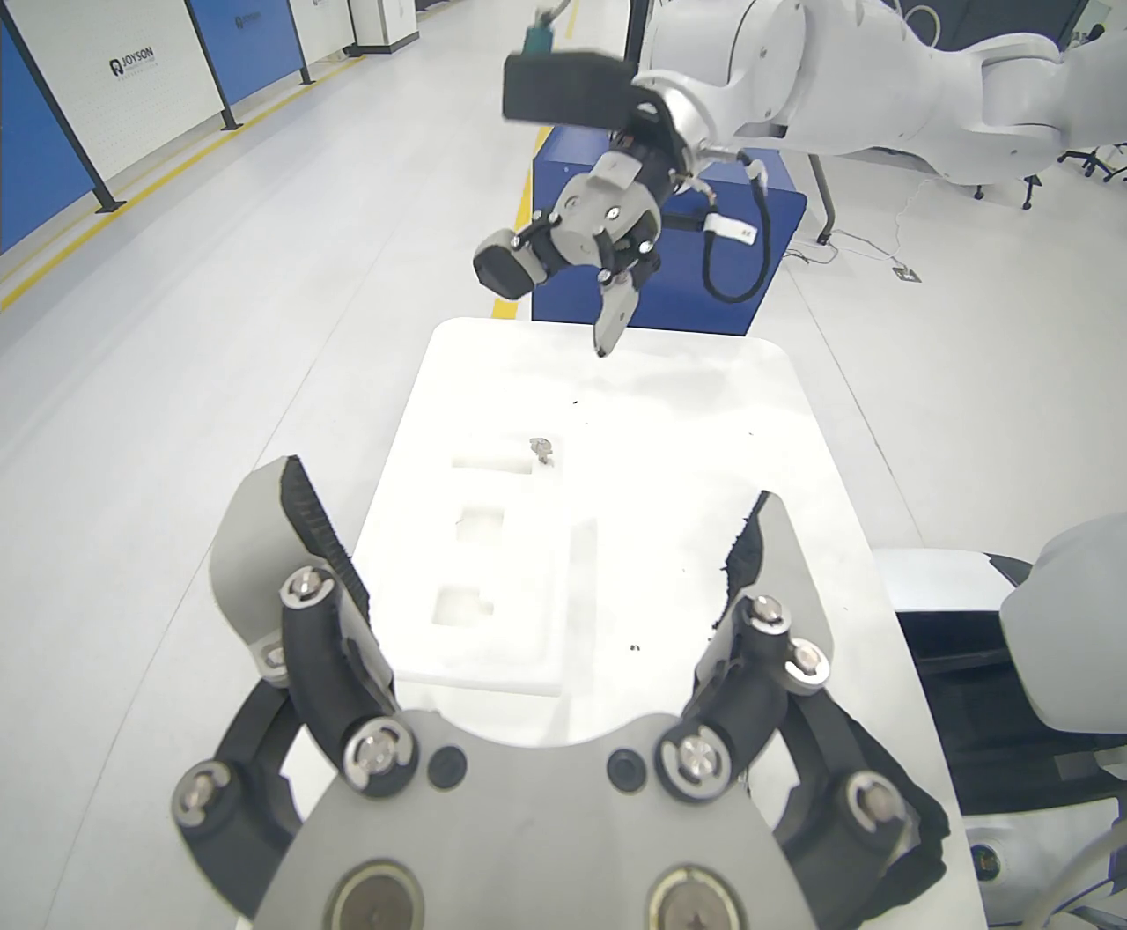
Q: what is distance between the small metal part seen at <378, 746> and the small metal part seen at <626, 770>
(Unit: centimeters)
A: 3.5 cm.
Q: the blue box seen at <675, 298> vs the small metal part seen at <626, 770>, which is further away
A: The blue box.
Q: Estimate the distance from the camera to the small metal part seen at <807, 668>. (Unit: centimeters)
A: 7.6 cm.
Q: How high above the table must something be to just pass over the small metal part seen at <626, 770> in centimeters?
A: 36.1 cm.
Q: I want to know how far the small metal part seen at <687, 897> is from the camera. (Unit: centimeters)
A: 4.6 cm.
